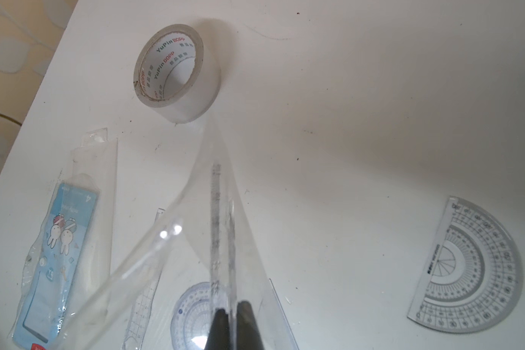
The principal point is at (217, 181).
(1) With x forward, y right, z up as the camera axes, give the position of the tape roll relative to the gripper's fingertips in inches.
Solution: (9.9, -2.7, 7.4)
